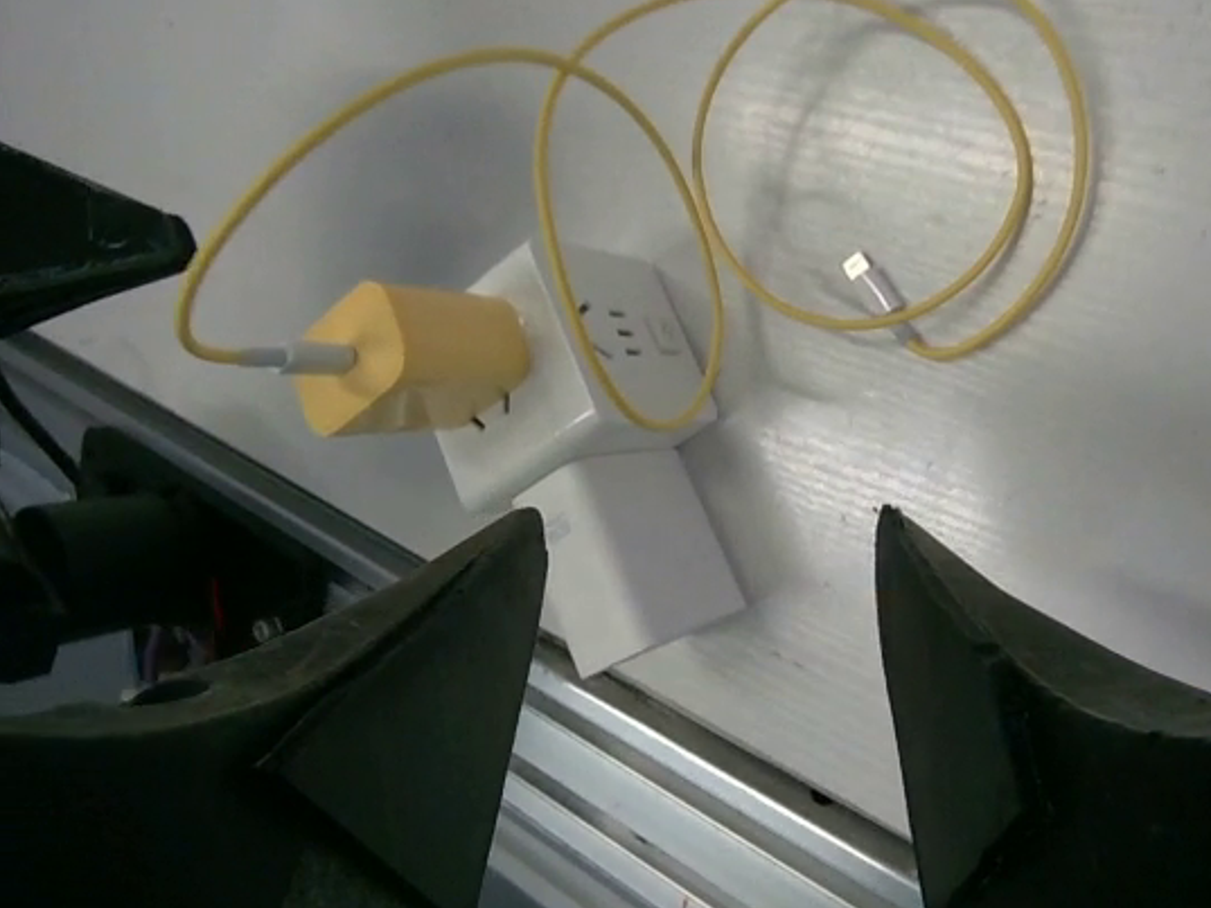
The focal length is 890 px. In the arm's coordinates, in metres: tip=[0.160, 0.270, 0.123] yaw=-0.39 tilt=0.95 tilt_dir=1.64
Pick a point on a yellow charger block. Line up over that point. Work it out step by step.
Yellow charger block: at (440, 350)
Spot straight below the gripper: (939, 471)
Gap right in the image ≈ -0.091 m
Gap up in the image ≈ 0.033 m
Image right, in the arm's axes = (cos(yaw), sin(yaw)) = (cos(-0.39), sin(-0.39)) = (0.925, -0.380)
Image up, in the arm's axes = (-sin(yaw), cos(yaw)) = (0.380, 0.925)
Move = gap right × image right + gap up × image up = -0.091 × (0.925, -0.380) + 0.033 × (0.380, 0.925) = (-0.072, 0.065) m
Target = tip + move = (0.160, 0.270) + (-0.072, 0.065) = (0.088, 0.335) m
Length of the move = √((-0.072)² + 0.065²) = 0.097 m
Lined up to begin with (within 0.02 m)? 0.097 ≥ 0.02, so no
